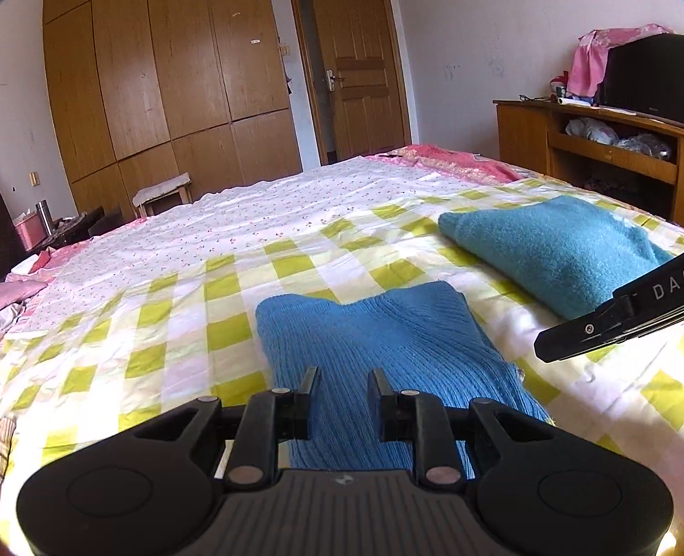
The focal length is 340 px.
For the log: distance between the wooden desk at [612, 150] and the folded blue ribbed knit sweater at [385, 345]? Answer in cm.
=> 122.9 centimetres
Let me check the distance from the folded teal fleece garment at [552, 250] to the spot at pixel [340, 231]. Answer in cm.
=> 37.7 centimetres
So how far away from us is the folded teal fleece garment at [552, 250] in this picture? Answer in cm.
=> 30.6 centimetres
